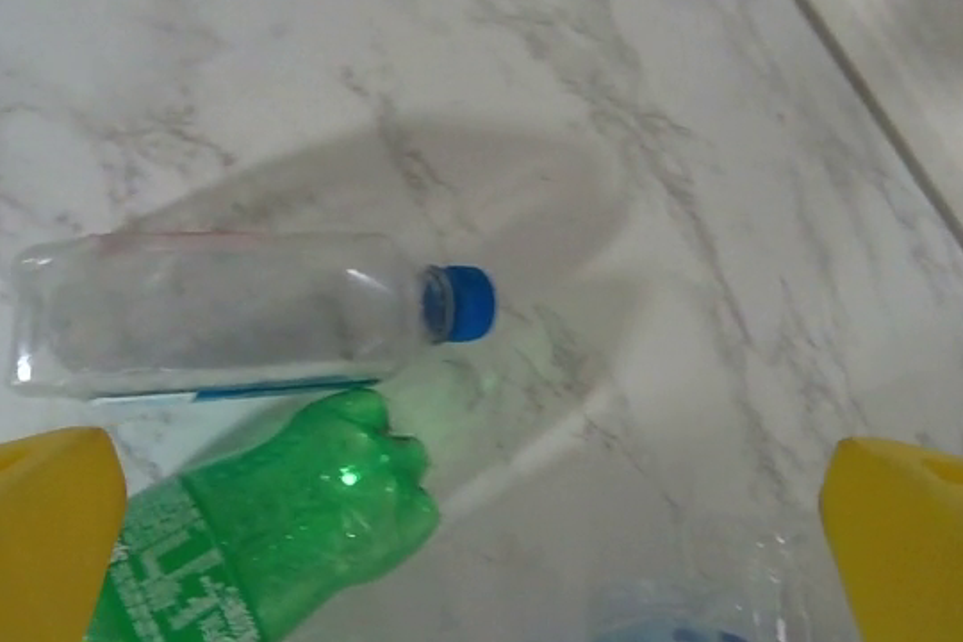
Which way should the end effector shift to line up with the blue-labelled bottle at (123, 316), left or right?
Hmm, left.

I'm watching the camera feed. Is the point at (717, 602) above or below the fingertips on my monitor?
In the picture, the point at (717, 602) is below the fingertips.

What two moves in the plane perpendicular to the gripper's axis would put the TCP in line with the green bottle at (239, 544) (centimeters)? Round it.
In the tool frame, pointing the fingers straight at the green bottle at (239, 544) calls for a shift of 7 centimeters to the left and 10 centimeters down.

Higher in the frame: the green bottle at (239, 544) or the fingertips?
The fingertips are higher in the frame.

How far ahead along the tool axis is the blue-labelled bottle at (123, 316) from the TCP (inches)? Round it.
The blue-labelled bottle at (123, 316): 5 inches.

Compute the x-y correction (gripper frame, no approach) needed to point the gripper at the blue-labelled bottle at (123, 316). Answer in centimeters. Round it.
Go 12 centimeters to the left and 7 centimeters down.

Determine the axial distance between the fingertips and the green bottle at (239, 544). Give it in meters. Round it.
About 0.06 meters, forward only.

